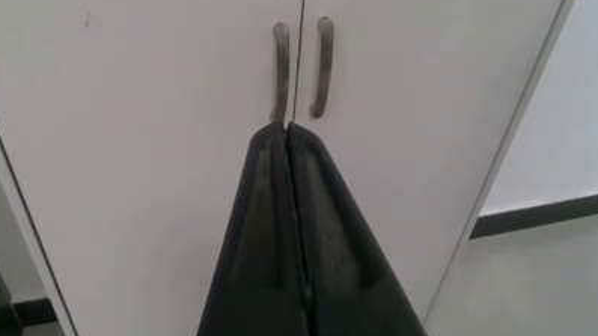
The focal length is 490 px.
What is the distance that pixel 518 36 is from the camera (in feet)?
1.447

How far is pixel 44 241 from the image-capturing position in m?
0.435

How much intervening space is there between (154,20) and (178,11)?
1.8cm

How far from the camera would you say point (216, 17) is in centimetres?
34.8

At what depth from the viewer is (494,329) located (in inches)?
38.40

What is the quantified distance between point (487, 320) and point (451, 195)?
0.530 metres

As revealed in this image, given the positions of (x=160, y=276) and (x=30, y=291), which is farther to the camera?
(x=30, y=291)

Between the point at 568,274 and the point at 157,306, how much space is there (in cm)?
90.7

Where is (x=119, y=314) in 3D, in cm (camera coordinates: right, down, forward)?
(-20.1, 16.3, 53.2)

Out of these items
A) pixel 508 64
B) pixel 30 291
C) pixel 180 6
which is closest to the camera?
pixel 180 6

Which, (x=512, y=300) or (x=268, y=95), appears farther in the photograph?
(x=512, y=300)

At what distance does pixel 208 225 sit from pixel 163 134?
126mm

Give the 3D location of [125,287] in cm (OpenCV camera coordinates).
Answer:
(-18.5, 12.7, 50.7)

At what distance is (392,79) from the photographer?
1.414 feet

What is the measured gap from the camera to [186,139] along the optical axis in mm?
409

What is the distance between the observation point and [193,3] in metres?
0.336

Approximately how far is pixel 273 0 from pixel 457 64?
7.07 inches

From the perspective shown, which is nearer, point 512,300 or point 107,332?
point 107,332

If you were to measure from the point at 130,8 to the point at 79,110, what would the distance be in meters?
0.092

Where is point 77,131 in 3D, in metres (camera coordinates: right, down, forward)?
(-0.176, -0.028, 0.372)

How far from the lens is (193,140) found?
0.412m

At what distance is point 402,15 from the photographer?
1.295 ft

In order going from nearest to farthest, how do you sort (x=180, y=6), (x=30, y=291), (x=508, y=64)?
(x=180, y=6)
(x=508, y=64)
(x=30, y=291)
